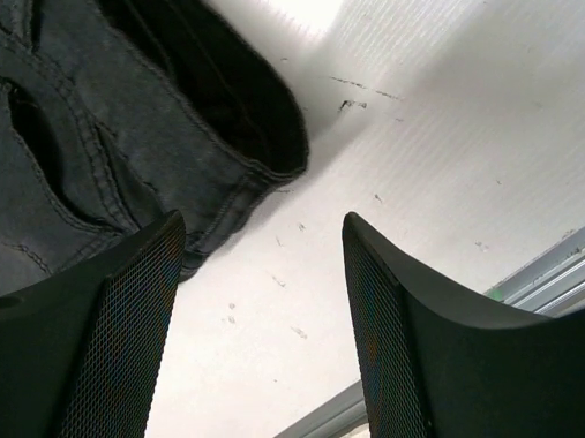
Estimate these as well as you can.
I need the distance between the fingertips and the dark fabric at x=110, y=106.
9.4 centimeters

